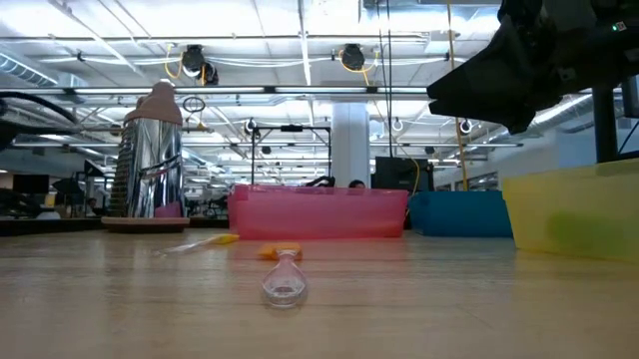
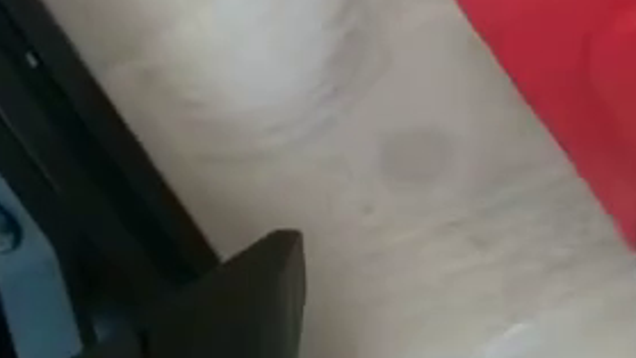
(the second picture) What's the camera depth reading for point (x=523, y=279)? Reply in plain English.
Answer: It's about 13.1 centimetres away.
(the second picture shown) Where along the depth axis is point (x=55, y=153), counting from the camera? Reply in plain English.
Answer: 13.9 centimetres, roughly.
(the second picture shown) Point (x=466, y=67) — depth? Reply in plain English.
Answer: Around 11.5 centimetres.
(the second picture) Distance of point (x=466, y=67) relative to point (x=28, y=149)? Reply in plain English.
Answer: 7.9 centimetres
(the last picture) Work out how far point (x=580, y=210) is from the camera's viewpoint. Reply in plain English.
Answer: The camera is 11.9 centimetres from point (x=580, y=210).
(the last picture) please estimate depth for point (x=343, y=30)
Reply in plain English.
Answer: Point (x=343, y=30) sits about 12.1 centimetres away.
